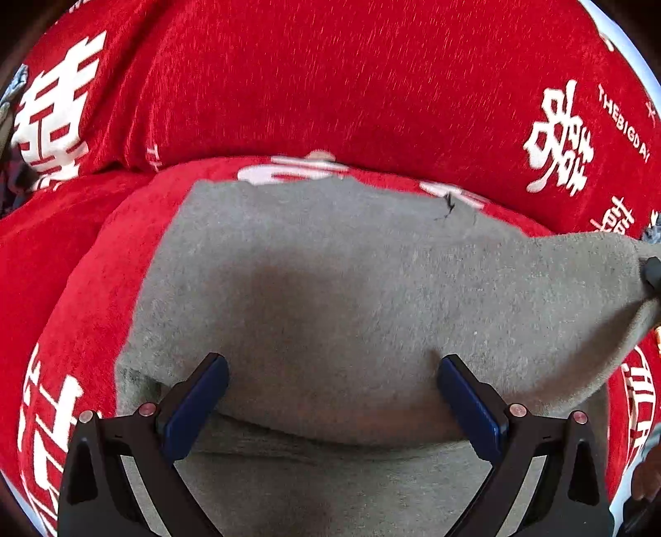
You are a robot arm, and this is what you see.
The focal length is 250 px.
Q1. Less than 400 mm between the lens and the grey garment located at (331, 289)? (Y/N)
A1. Y

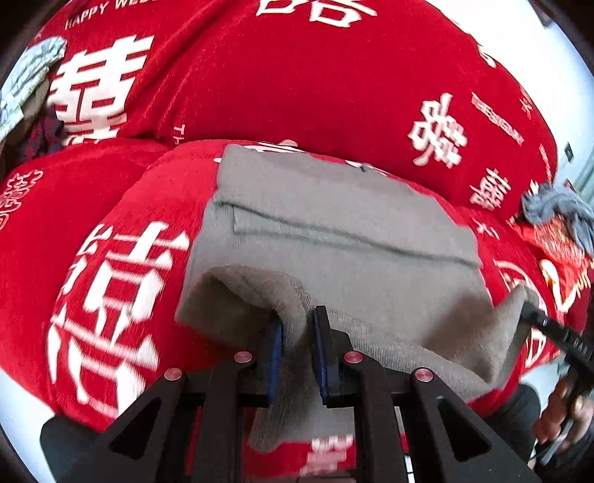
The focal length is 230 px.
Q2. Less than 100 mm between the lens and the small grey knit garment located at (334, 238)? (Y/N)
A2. N

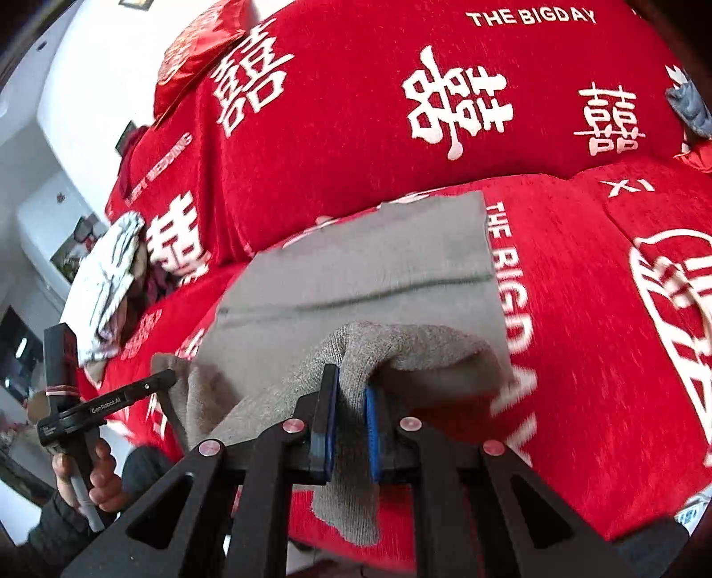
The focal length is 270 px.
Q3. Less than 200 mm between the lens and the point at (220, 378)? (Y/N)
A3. N

